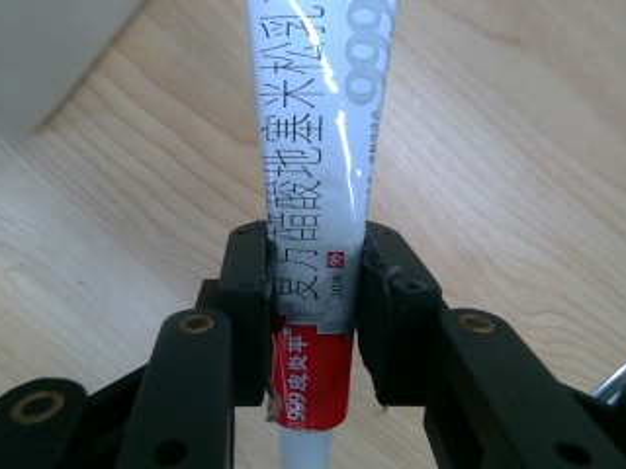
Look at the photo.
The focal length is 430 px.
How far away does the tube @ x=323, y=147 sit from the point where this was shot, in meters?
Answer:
Roughly 0.086 meters from the viewpoint.
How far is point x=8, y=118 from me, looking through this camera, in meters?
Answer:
Depth: 0.148 meters.
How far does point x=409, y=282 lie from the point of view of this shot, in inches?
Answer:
Looks like 3.2 inches.
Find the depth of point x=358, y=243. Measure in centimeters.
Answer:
About 9.3 centimeters.
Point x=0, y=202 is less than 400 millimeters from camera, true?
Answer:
Yes.
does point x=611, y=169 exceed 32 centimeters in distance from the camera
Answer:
No.
